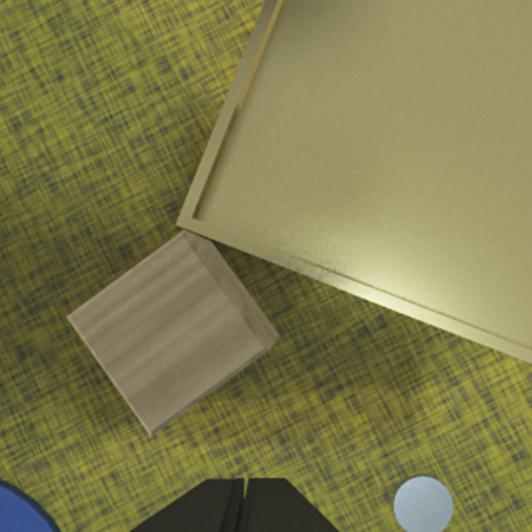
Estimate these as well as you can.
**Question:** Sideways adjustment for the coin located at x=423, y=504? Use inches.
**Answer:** 2.4 inches right.

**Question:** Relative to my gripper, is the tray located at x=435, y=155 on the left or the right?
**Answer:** Right.

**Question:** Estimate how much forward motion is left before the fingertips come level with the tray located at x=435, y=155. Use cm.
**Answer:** 5.5 centimeters.

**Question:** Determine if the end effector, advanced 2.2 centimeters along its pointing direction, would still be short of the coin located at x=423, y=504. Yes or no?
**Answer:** Yes.

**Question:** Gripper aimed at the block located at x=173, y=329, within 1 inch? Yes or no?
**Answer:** No.

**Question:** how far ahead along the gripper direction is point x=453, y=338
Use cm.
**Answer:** 5.6 centimeters.

